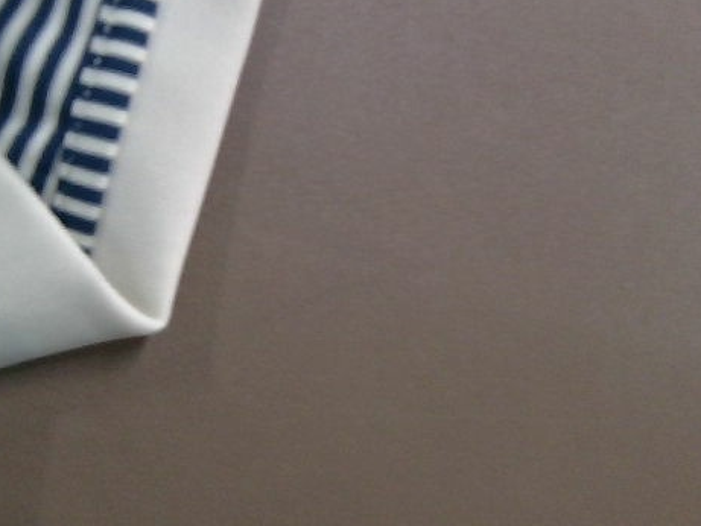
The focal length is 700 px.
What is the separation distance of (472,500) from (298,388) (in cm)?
5.5

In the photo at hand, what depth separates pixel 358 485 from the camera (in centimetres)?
17.2

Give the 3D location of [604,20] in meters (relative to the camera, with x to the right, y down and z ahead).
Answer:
(0.064, -0.062, 0.184)

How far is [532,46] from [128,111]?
0.330ft

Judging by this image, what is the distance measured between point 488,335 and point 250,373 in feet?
0.201

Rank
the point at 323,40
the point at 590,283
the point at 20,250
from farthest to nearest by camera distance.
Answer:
the point at 590,283
the point at 323,40
the point at 20,250

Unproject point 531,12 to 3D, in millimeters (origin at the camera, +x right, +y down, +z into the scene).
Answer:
(45, -62, 178)

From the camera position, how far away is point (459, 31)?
17.3 cm

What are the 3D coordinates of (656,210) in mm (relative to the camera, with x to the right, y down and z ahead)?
(81, -14, 192)

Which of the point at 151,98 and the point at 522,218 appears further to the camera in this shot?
the point at 522,218

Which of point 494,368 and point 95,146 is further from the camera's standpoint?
point 494,368

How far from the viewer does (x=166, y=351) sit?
0.514 feet

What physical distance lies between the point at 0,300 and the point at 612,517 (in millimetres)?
164

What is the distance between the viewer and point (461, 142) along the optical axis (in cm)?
17.5

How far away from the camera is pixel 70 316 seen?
0.137 meters

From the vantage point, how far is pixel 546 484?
0.188 meters

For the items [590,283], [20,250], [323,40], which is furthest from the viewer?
[590,283]

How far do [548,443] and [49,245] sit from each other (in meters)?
0.132

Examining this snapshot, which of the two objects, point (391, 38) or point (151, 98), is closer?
point (151, 98)

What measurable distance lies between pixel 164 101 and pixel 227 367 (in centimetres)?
6.1

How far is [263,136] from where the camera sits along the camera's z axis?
16.0 cm

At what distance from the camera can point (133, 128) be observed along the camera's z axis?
0.142 meters

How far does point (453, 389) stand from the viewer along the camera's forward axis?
17.8 cm
